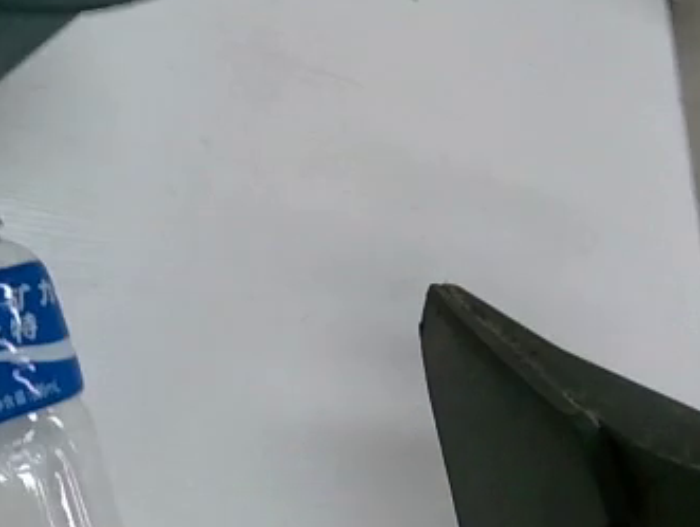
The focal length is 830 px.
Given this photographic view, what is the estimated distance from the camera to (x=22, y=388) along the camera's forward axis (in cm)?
36.0

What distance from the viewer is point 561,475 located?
3.77 inches

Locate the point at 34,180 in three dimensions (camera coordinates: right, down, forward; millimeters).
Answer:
(-174, -45, 438)

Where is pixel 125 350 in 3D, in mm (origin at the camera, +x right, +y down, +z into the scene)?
(-125, 49, 456)

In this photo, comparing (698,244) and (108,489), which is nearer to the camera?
(108,489)

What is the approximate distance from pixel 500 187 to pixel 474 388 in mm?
583

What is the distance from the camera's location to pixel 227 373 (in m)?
0.497

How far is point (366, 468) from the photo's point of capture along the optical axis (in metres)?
0.552

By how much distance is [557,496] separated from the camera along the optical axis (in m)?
0.097

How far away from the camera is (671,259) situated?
2.741ft

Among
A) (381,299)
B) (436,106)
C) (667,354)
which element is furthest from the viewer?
(667,354)

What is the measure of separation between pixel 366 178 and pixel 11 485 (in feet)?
1.047

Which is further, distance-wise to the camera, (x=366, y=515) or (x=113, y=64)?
(x=366, y=515)

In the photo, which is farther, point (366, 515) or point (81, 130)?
point (366, 515)

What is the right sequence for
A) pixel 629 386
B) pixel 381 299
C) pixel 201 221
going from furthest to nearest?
pixel 381 299
pixel 201 221
pixel 629 386

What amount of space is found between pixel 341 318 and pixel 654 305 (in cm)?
36.6

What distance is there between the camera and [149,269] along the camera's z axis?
0.475 meters

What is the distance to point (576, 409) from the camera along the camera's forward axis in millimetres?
94

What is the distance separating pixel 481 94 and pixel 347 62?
142 millimetres

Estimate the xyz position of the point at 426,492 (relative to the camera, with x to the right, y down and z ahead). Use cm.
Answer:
(4.8, 15.2, 58.0)

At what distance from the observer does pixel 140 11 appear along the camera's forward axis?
503 mm

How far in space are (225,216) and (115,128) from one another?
89 millimetres

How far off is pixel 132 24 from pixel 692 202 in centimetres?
61.3
